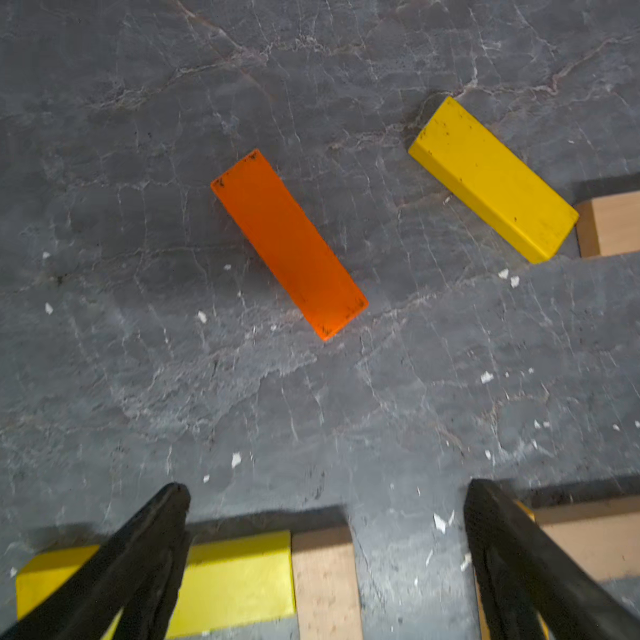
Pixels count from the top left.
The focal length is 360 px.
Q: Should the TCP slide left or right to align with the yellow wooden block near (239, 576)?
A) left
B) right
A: A
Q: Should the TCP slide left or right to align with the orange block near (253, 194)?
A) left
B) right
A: A
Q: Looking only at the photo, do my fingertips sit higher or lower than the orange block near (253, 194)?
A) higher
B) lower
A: B
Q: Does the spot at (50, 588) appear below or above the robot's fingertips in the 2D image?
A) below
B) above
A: A
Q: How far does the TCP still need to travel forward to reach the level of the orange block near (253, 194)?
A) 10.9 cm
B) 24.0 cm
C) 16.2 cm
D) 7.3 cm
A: A
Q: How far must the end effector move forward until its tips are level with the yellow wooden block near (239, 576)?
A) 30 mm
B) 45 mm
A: A
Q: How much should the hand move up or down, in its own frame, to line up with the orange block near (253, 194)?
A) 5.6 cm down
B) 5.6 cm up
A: B
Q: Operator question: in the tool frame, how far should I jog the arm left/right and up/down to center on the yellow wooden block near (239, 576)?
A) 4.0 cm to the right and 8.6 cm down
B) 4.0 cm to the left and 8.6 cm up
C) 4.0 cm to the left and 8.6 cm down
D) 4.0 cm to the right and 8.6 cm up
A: C
